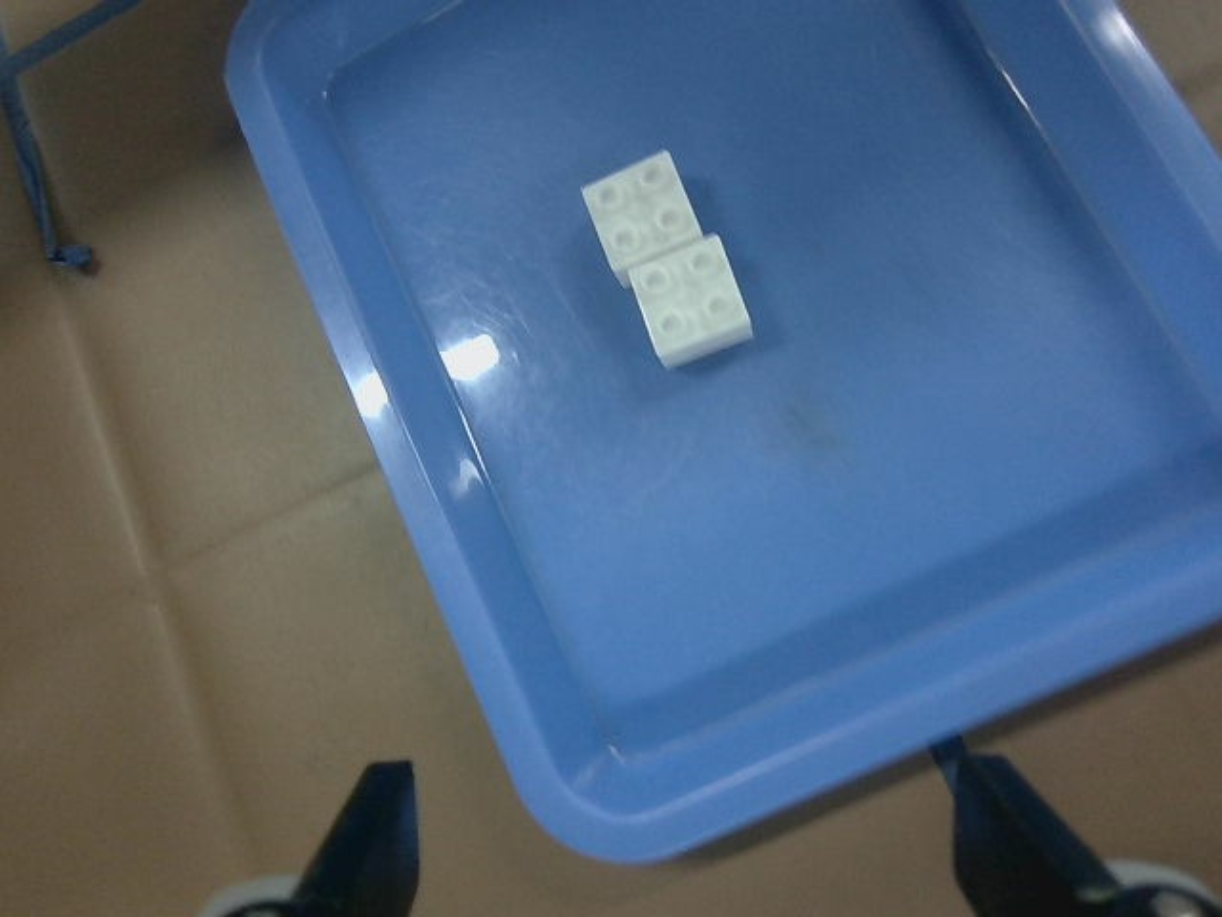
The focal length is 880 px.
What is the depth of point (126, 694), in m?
0.33
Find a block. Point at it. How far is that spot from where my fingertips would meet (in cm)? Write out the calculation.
Where the fingertips would meet: pixel (682, 784), depth ≈ 16.0 cm
Block: pixel (642, 214), depth ≈ 29.1 cm
Ahead = object depth - fingertip depth = 29.1 - 16.0 = 13.1 cm
Right of the fingertips ≈ -0.4 cm
Down from the fingertips ≈ -13.9 cm
Straight-line distance = √(ahead² + right² + down²) = √(13.1² + (-0.4)² + (-13.9)²) = 19.1 cm
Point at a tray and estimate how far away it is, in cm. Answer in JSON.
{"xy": [760, 568], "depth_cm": 28.8}
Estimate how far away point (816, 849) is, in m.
0.27
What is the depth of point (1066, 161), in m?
0.28
